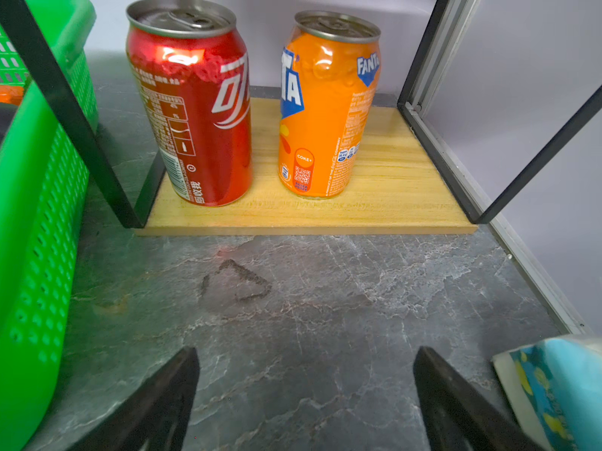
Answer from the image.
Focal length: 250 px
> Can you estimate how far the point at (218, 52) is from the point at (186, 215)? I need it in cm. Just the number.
11.2
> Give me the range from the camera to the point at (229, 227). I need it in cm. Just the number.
19.8
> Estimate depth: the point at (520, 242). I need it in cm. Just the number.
23.5
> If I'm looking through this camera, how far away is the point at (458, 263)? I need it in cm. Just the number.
21.2
